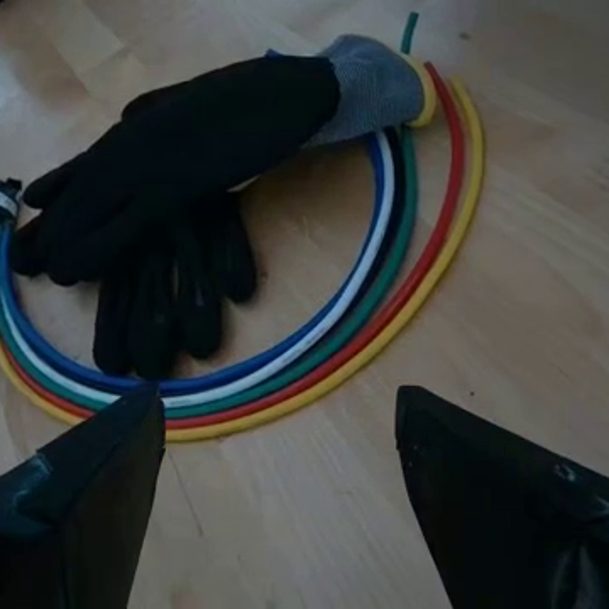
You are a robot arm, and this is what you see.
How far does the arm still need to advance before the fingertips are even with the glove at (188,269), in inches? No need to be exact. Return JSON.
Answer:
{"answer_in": 6}
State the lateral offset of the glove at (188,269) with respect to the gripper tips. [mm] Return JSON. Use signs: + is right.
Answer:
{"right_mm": -28}
